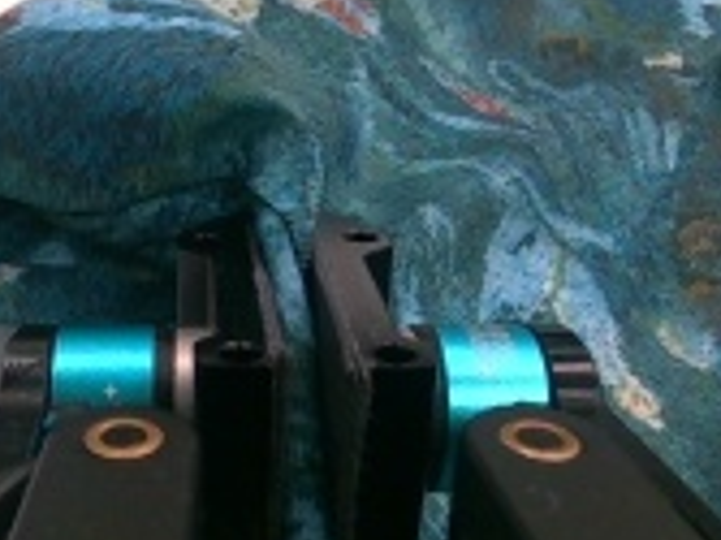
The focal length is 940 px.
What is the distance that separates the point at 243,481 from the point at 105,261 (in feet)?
0.14

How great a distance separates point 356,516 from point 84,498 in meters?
0.03

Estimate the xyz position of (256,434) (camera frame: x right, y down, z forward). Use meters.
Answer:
(-0.009, 0.015, 0.082)

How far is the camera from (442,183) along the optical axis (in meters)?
0.15

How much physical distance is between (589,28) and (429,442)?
0.13m

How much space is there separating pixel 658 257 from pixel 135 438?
117 mm

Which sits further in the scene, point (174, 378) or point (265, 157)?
point (265, 157)

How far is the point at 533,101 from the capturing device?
17.9 cm

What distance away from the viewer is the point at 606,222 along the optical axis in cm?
16.9

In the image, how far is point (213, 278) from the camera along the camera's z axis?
9.6cm

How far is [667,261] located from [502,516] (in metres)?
0.11

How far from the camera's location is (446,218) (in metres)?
0.15

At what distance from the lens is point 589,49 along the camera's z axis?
19.2 centimetres

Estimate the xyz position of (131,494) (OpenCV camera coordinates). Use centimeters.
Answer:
(-1.7, 1.6, 6.6)

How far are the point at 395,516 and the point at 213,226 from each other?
0.04 m

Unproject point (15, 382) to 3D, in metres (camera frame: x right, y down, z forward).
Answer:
(-0.031, 0.010, 0.081)

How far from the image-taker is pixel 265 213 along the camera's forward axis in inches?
4.18

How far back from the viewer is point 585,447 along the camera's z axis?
77 mm

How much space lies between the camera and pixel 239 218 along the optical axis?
0.11 m
